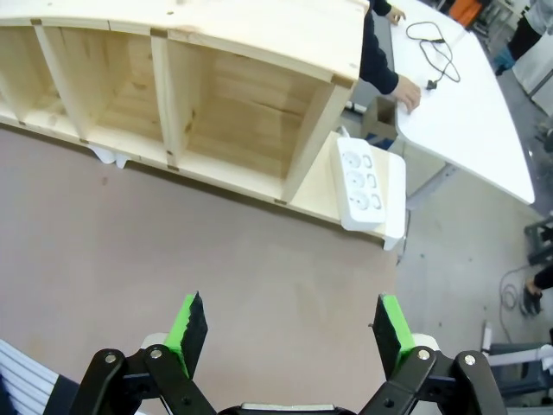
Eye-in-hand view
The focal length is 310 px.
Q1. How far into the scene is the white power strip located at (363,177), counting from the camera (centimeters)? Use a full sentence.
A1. The distance from the camera to the white power strip located at (363,177) comes out to 54.4 cm.

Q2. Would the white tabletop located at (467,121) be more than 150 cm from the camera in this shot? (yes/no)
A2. No.

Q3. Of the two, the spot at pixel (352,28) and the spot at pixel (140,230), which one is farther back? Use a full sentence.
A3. Looking at the spot at pixel (352,28) and the spot at pixel (140,230), the one further back is the spot at pixel (140,230).

